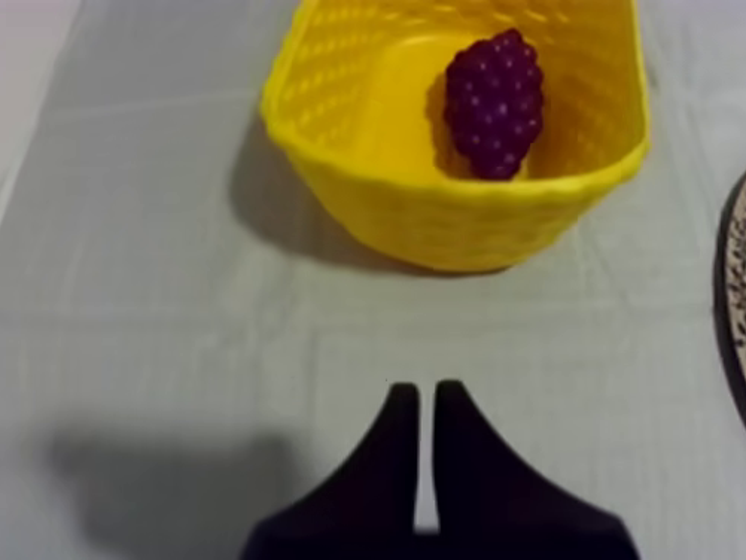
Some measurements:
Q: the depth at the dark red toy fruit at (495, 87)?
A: 0.347m
